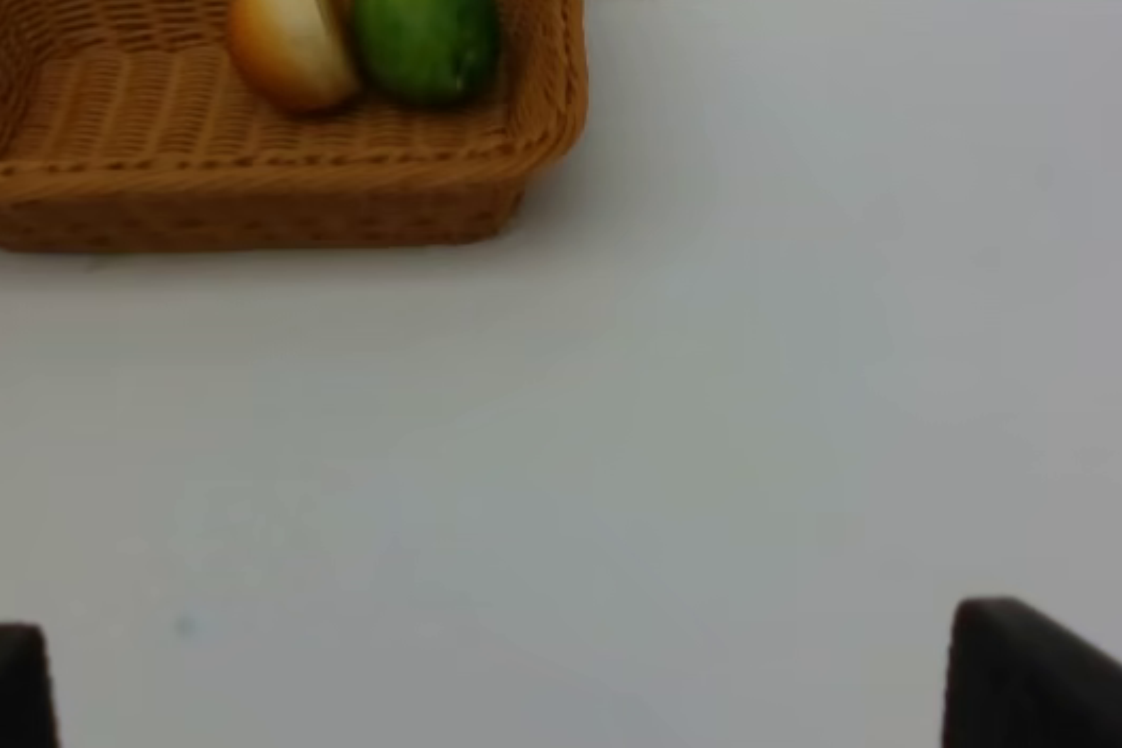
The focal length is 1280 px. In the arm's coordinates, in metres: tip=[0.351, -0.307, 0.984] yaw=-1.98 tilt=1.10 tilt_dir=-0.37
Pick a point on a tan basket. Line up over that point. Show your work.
Tan basket: at (56, 173)
Spot straight below the gripper: below the picture
Offset right in the picture ~ -0.163 m
Offset up in the picture ~ 0.298 m
Picture right, in the arm's axes = (cos(yaw), sin(yaw)) = (cos(-1.98), sin(-1.98)) = (-0.398, -0.917)
Picture up, in the arm's axes = (-sin(yaw), cos(yaw)) = (0.917, -0.398)
Move = offset right * picture right + offset up * picture up = -0.163 * (-0.398, -0.917) + 0.298 * (0.917, -0.398) = (0.338, 0.031) m
Target = tip + move = (0.351, -0.307) + (0.338, 0.031) = (0.689, -0.276) m
Distance to move = sqrt(0.338**2 + 0.031**2) = 0.339 m
Lined up before moving (within 0.02 m)? 0.339 >= 0.02, so no
